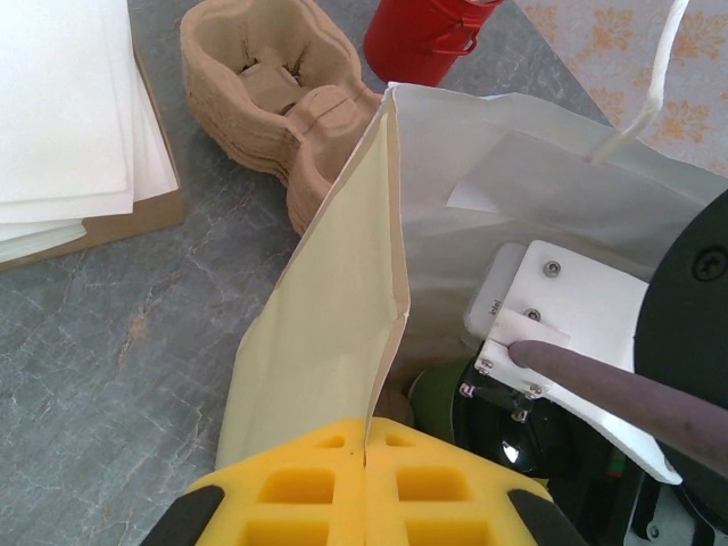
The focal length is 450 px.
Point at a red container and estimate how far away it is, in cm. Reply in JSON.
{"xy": [415, 39], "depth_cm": 39.1}
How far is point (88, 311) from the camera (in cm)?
30.5
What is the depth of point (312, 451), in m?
0.075
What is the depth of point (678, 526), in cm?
13.9
